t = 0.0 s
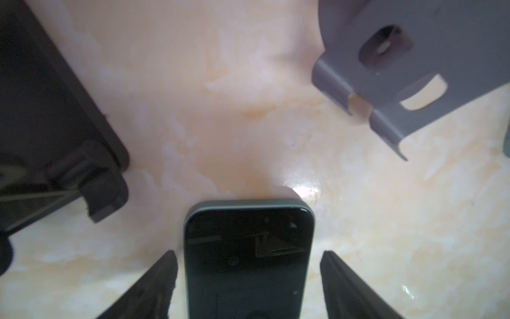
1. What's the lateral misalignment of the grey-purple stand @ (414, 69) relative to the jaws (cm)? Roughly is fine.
Approximately 6 cm right.
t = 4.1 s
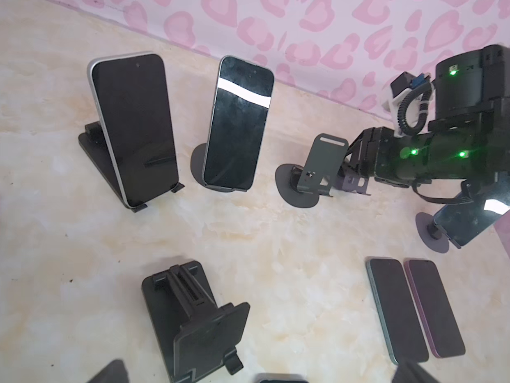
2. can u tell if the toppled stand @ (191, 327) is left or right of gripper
Hmm, left.
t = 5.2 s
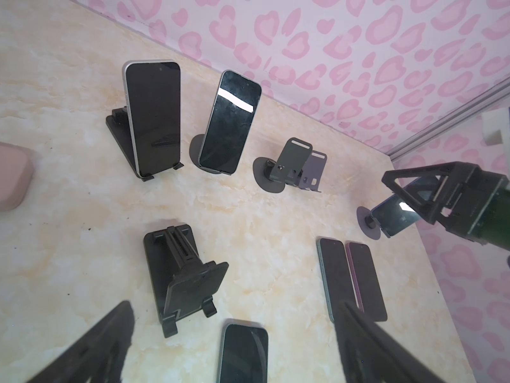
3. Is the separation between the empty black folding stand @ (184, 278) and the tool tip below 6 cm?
no
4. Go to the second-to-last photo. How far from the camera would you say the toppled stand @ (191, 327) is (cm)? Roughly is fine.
Estimated at 22 cm.
